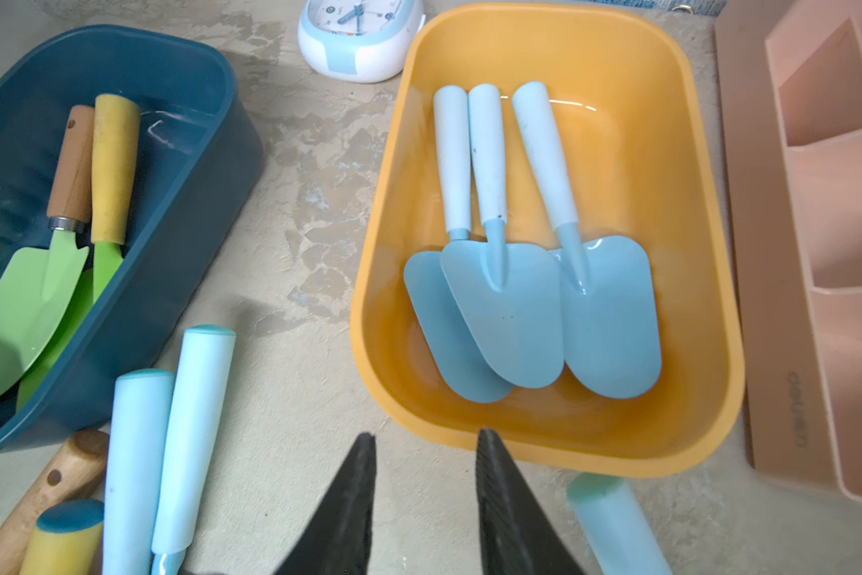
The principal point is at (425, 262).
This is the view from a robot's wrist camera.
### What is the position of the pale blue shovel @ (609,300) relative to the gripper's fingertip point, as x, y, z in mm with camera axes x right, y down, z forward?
(104, -29, 104)

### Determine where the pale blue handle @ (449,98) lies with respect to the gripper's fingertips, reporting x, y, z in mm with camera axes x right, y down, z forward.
(17, -158, 155)

